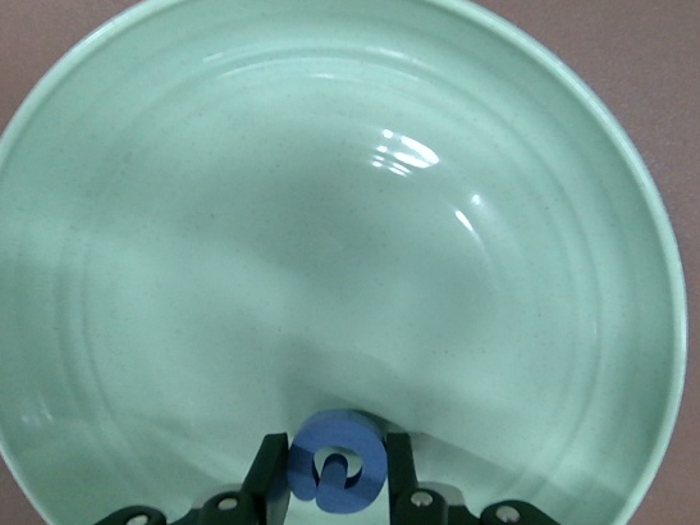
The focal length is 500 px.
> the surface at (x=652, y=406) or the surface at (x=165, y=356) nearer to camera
surface at (x=652, y=406)
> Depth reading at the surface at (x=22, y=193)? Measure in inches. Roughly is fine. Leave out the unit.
6
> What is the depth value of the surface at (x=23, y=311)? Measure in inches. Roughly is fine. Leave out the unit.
6
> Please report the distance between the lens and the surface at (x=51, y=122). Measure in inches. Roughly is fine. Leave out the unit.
5
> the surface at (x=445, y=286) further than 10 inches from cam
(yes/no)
no
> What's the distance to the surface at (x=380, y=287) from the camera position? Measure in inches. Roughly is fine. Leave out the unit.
6
